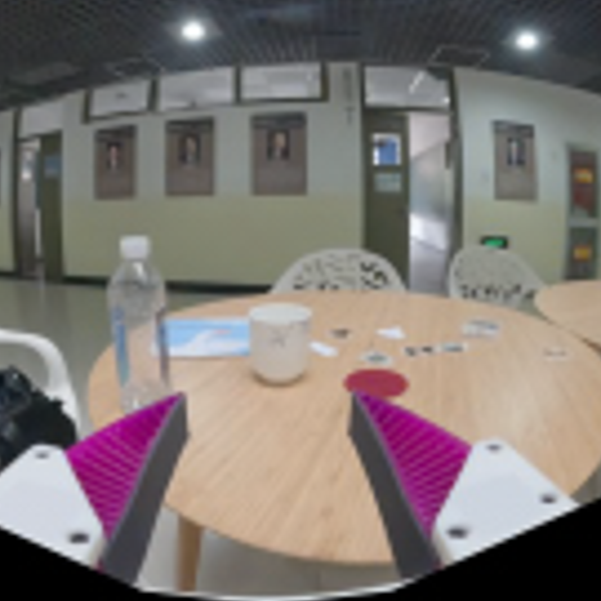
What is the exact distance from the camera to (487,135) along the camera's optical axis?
13.723 ft

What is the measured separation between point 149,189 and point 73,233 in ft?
3.941

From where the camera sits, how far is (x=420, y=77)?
13.688 feet

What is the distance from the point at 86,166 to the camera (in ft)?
13.383

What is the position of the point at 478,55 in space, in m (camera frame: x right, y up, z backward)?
(2.127, 2.690, -3.450)

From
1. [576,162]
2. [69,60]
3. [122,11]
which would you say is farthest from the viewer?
[576,162]

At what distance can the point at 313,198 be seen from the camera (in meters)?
4.432

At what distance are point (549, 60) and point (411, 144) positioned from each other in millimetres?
2188

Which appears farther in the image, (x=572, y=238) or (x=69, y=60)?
(x=572, y=238)

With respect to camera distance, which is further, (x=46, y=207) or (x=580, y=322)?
(x=46, y=207)

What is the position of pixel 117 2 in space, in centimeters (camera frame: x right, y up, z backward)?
(-135.2, 222.1, -204.1)

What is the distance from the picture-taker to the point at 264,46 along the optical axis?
3.330 m

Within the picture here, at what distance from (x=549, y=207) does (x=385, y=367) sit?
5.145 metres

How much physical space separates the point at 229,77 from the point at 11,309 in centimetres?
358.9

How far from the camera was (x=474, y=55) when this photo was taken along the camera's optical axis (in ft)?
11.293

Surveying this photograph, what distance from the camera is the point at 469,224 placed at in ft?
14.804

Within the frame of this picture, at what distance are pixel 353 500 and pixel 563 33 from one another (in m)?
4.269

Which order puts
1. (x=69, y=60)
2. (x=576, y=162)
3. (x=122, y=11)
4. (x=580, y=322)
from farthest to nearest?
(x=576, y=162) → (x=69, y=60) → (x=122, y=11) → (x=580, y=322)

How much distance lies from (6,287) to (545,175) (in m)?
7.286

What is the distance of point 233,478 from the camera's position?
34.3cm

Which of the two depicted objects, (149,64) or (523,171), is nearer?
(149,64)

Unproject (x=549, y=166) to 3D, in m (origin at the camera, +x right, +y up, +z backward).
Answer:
(3.417, 1.650, -4.216)

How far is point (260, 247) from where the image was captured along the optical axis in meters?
4.531
